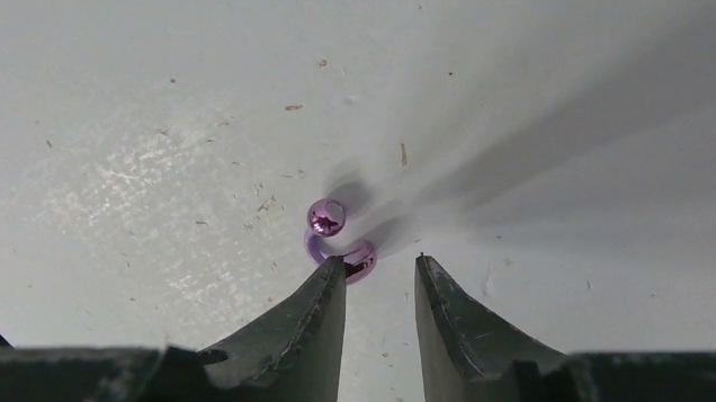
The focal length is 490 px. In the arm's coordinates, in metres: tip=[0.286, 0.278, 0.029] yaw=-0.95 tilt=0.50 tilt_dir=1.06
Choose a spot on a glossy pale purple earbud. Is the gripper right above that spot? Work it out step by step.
Glossy pale purple earbud: at (325, 213)
Spot straight below the gripper: (391, 238)
Error right in the picture ≈ -0.022 m
Error up in the picture ≈ 0.008 m
Picture right, in the arm's axes = (cos(yaw), sin(yaw)) = (cos(-0.95), sin(-0.95)) = (0.582, -0.813)
Picture up, in the arm's axes = (-sin(yaw), cos(yaw)) = (0.813, 0.582)
Move = error right × picture right + error up × picture up = -0.022 × (0.582, -0.813) + 0.008 × (0.813, 0.582) = (-0.006, 0.023) m
New position = tip + move = (0.286, 0.278) + (-0.006, 0.023) = (0.280, 0.301) m
Distance to move = √((-0.006)² + 0.023²) = 0.024 m
Lined up (within 0.02 m)? 0.024 ≥ 0.02, so no
